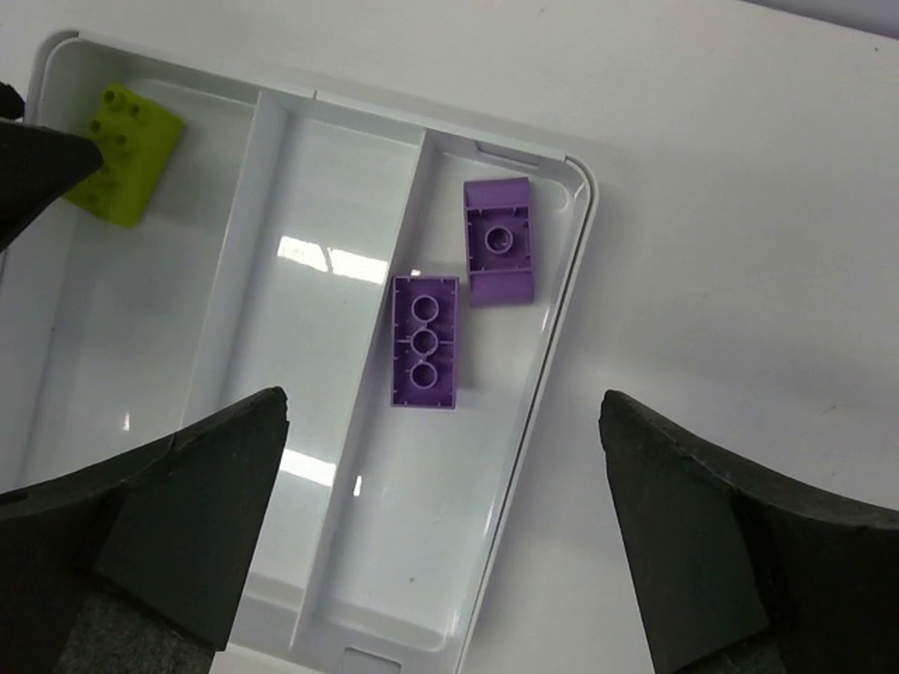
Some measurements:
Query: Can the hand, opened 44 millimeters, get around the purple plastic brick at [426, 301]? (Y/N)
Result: Y
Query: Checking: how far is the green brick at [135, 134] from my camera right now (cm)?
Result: The estimated depth of the green brick at [135, 134] from the camera is 27.3 centimeters.
